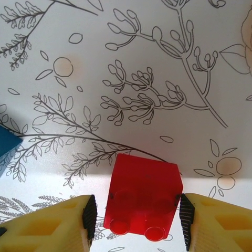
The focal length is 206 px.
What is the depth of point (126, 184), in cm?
9.0
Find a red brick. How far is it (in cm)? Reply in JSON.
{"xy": [145, 183], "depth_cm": 9.0}
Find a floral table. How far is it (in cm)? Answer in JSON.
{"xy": [176, 78], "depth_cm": 9.2}
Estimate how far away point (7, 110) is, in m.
0.100
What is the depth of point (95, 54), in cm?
9.0
